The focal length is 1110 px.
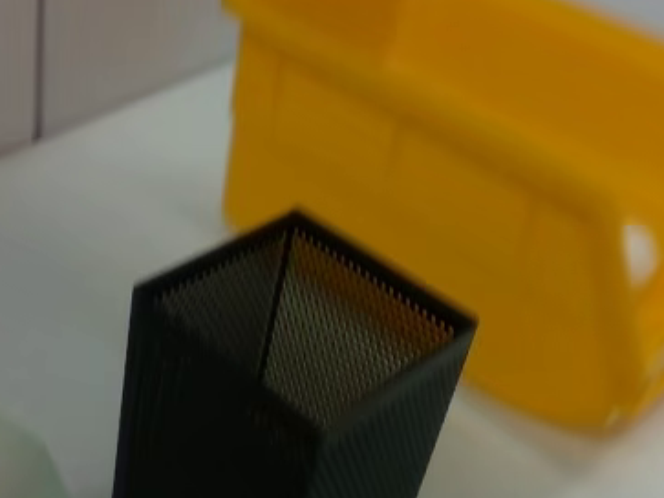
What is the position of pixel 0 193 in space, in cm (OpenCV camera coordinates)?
(-15.4, -2.6, 51.6)

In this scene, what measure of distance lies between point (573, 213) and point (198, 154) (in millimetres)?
243

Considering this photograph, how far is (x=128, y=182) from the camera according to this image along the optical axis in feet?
1.786

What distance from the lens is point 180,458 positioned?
0.315m

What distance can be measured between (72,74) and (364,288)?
27.4 centimetres

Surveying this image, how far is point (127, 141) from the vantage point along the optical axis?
0.575 m

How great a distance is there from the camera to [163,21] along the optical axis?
1.975 feet

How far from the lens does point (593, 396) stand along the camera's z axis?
419 mm

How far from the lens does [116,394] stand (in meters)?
0.421

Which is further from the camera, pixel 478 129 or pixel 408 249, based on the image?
pixel 408 249

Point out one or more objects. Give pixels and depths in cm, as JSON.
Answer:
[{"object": "pen holder", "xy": [280, 433], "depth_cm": 28.3}]

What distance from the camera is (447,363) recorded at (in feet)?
1.033

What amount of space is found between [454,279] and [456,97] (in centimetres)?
14.2

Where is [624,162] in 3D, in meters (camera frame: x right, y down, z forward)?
(0.131, -0.038, 0.515)

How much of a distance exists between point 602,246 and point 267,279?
0.117 m

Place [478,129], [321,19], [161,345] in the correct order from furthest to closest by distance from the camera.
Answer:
[321,19]
[478,129]
[161,345]

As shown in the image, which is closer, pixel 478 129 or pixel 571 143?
pixel 478 129

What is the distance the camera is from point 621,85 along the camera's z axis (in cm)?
50.2
